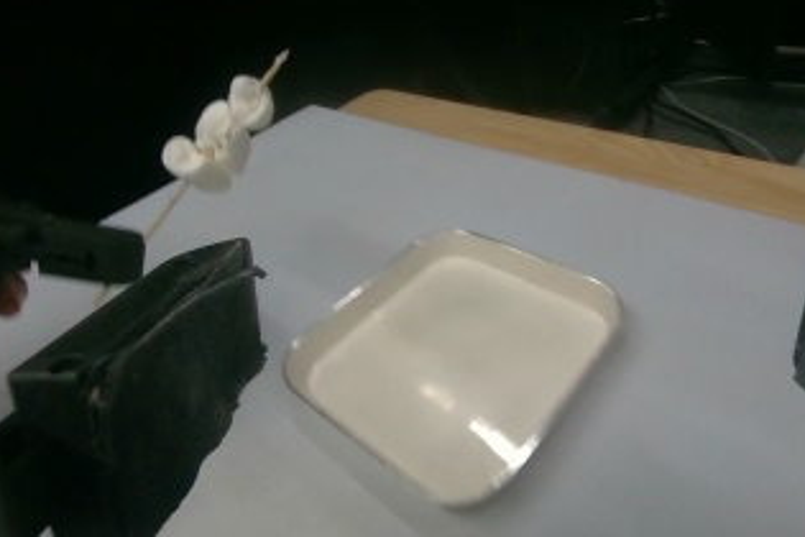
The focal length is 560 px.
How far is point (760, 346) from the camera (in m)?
0.283
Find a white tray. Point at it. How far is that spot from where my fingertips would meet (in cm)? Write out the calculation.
Where the fingertips would meet: at (512, 272), depth ≈ 11.2 cm
White tray: at (445, 361), depth ≈ 31.0 cm
Forward = object depth − fingertip depth = 31.0 − 11.2 = 19.8 cm
Right of the fingertips ≈ -2.1 cm
Down from the fingertips ≈ 6.4 cm
Straight-line distance = √(forward² + right² + down²) = √(19.8² + (-2.1)² + 6.4²) = 20.9 cm
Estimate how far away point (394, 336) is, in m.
0.332
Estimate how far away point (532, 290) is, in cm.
34.2
